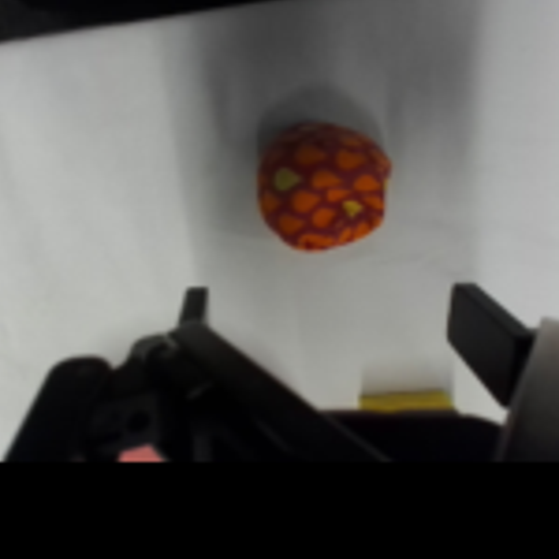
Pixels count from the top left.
The red ball at (322,184) lies at a distance from the spot at pixel (68,16) of about 17cm.
Relative to the camera, the red ball at (322,184) sits at a depth of 21cm.
The spot at pixel (57,117) has a depth from the camera of 24cm.
The z-distance from the camera to the spot at pixel (344,80) is 24cm.
